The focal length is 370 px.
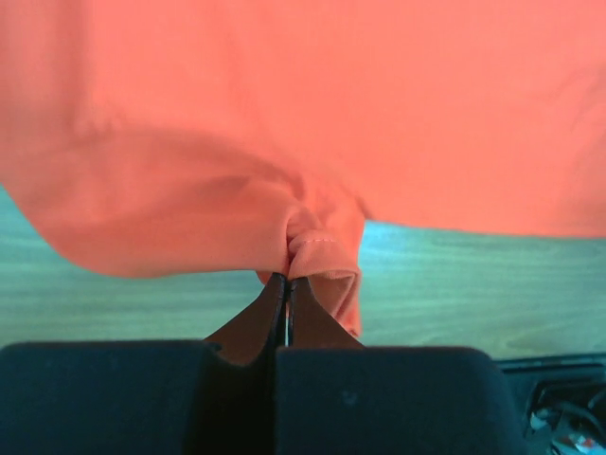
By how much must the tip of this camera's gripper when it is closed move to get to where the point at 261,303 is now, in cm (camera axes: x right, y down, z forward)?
(-0.6, 0.2, -4.3)

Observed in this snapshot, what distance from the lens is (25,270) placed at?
7.75 inches

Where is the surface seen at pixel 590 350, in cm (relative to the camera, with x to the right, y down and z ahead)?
(30.9, 12.8, 39.8)

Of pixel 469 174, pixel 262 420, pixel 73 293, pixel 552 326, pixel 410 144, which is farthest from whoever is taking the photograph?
pixel 552 326

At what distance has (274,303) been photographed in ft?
0.347

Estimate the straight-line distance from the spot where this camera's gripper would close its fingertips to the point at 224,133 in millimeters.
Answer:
101

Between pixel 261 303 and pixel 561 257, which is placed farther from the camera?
pixel 561 257

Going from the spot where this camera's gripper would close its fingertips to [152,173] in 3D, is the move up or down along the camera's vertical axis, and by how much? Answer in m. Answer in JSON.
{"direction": "up", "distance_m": 0.050}

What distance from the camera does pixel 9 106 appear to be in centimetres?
17.2

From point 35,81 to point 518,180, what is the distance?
32.1 cm

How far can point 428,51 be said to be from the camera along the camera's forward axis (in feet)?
0.771

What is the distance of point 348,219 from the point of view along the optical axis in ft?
0.803

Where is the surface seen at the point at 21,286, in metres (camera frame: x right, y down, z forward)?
(-0.154, 0.030, 0.199)

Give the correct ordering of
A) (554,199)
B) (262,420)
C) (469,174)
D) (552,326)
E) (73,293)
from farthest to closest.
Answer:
(552,326) → (554,199) → (469,174) → (73,293) → (262,420)

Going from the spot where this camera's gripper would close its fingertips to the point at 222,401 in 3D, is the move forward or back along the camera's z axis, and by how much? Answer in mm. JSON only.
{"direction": "back", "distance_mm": 102}

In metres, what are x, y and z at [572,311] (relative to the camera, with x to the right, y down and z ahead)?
(0.267, 0.079, 0.366)

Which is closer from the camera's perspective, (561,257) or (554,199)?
(554,199)

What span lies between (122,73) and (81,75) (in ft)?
0.060

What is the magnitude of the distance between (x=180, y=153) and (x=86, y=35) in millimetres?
68

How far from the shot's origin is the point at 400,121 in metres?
0.243

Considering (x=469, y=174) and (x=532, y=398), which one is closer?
(x=469, y=174)

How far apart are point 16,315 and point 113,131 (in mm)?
116

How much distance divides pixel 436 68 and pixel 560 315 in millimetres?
279

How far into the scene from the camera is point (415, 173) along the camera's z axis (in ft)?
0.849

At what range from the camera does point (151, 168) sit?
20.0cm

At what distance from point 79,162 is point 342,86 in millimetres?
152

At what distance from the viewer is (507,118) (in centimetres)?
27.1
